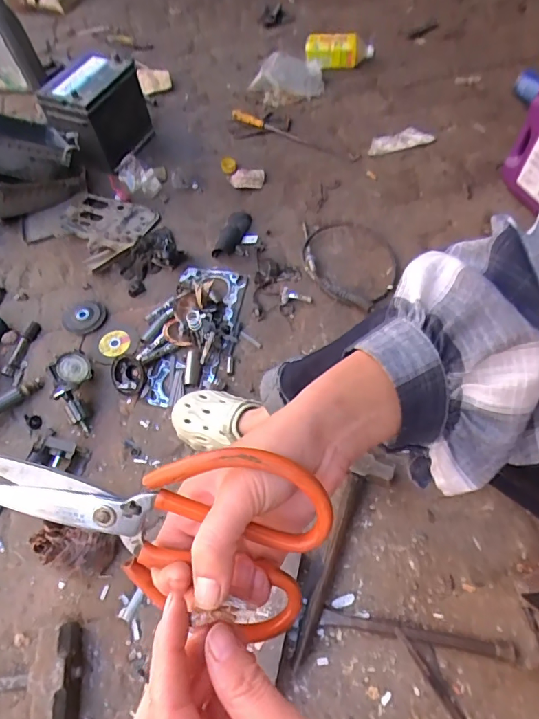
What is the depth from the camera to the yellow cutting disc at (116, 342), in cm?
95.5
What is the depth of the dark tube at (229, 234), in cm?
106.0
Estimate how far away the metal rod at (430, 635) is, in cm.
67.3
